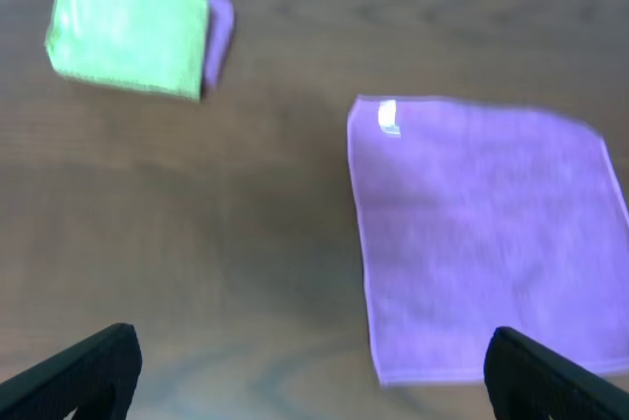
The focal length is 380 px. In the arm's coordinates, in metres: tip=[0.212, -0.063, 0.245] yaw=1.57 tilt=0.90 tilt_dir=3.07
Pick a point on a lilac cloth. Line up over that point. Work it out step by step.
Lilac cloth: pixel (501, 244)
Where the gripper would land: (282, 375)
Gap right in the picture ≈ 0.219 m
Gap up in the picture ≈ 0.123 m
Picture right, in the arm's axes = (cos(yaw), sin(yaw)) = (cos(1.57), sin(1.57)) = (0.001, 1.000)
Picture up, in the arm's axes = (-sin(yaw), cos(yaw)) = (-1.000, 0.001)
Move = gap right × picture right + gap up × picture up = 0.219 × (0.001, 1.000) + 0.123 × (-1.000, 0.001) = (-0.123, 0.219) m
Target = tip + move = (0.212, -0.063) + (-0.123, 0.219) = (0.089, 0.156) m
Length of the move = √((-0.123)² + 0.219²) = 0.251 m
Lined up before the move (within 0.02 m)? 0.251 ≥ 0.02, so no
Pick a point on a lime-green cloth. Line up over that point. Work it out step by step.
Lime-green cloth: pixel (126, 44)
Where the gripper would land: (282, 375)
Gap right in the picture ≈ -0.176 m
Gap up in the picture ≈ 0.315 m
Picture right, in the arm's axes = (cos(yaw), sin(yaw)) = (cos(1.57), sin(1.57)) = (0.001, 1.000)
Picture up, in the arm's axes = (-sin(yaw), cos(yaw)) = (-1.000, 0.001)
Move = gap right × picture right + gap up × picture up = -0.176 × (0.001, 1.000) + 0.315 × (-1.000, 0.001) = (-0.315, -0.176) m
Target = tip + move = (0.212, -0.063) + (-0.315, -0.176) = (-0.103, -0.239) m
Length of the move = √((-0.315)² + (-0.176)²) = 0.361 m
Lined up before the move (within 0.02 m)? 0.361 ≥ 0.02, so no
